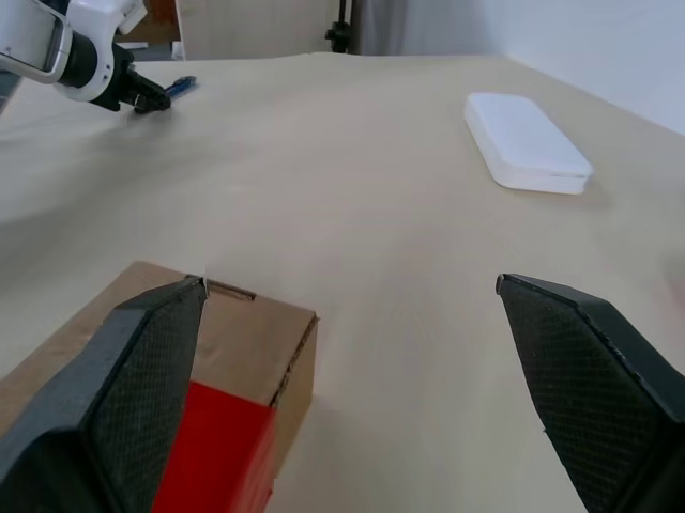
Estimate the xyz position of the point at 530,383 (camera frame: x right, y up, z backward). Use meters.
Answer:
(0.041, -0.027, -0.088)

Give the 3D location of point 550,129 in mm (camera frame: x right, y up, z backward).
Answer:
(238, 141, -462)

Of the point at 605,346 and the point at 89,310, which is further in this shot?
the point at 89,310

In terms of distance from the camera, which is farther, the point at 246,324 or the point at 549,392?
the point at 246,324

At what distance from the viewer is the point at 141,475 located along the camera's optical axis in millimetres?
66

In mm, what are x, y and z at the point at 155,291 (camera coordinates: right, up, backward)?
(-38, -7, -88)

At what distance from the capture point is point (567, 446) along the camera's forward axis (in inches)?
2.89

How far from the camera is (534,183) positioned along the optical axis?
397mm

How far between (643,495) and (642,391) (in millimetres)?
15

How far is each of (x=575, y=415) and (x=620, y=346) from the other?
1.5 centimetres

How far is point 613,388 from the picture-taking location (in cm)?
6.3

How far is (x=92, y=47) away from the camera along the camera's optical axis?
38.3 cm

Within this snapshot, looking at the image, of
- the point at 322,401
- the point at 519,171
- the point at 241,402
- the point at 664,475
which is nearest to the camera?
the point at 664,475

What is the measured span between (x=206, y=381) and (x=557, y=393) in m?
0.112

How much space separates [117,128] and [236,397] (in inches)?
17.30

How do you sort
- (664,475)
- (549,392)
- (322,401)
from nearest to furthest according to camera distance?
(664,475)
(549,392)
(322,401)

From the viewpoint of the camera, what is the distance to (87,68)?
378 mm

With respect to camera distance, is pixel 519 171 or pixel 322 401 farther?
pixel 519 171

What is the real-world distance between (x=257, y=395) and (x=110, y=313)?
0.254 feet

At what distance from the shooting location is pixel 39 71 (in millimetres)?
334

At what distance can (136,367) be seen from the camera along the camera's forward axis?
6.5 cm

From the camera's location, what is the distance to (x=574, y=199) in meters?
0.389

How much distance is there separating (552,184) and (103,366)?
0.422m
